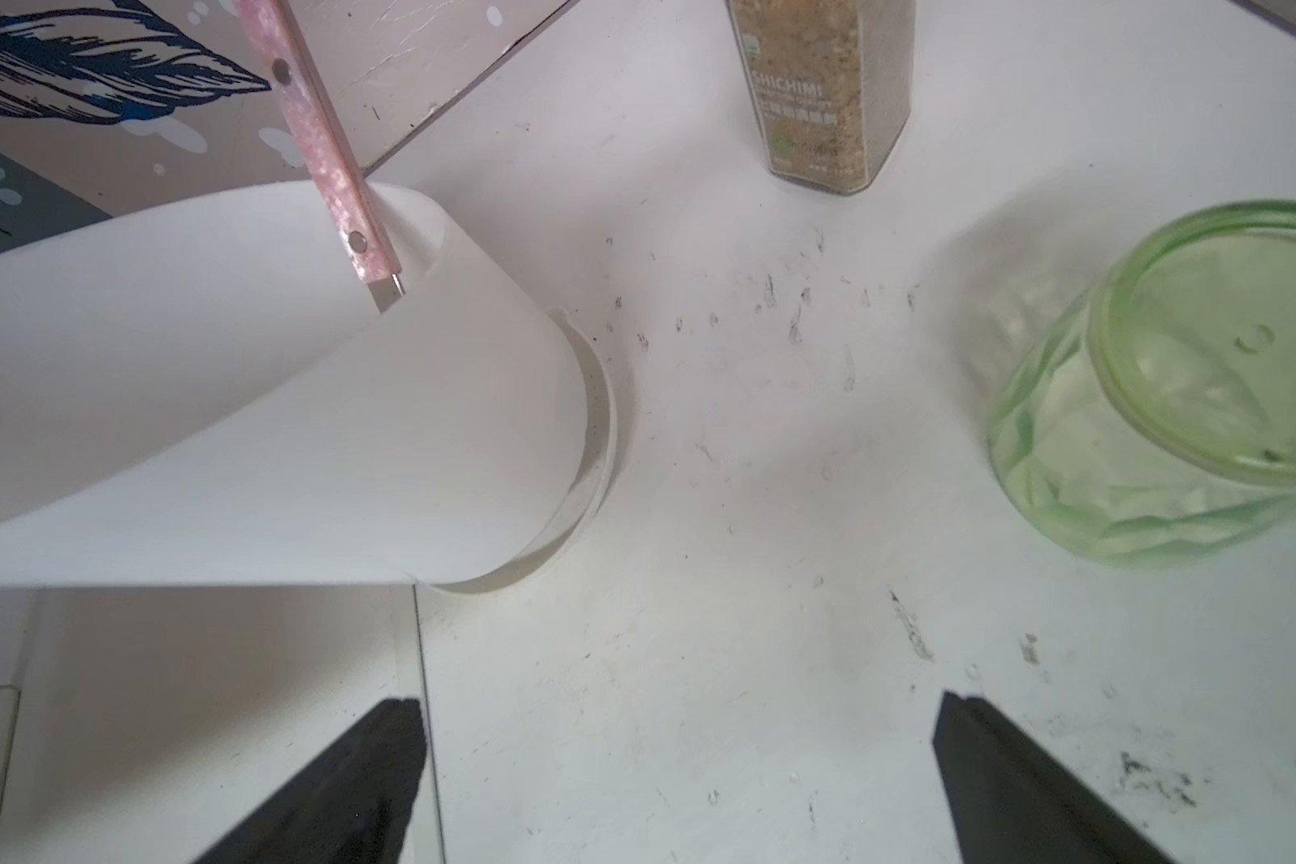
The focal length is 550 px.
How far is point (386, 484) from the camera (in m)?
0.12
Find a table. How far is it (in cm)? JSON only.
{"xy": [737, 478], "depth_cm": 21.4}
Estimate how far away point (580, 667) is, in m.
0.21
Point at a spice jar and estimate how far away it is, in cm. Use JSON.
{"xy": [823, 58], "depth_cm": 17.6}
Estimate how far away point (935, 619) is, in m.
0.18
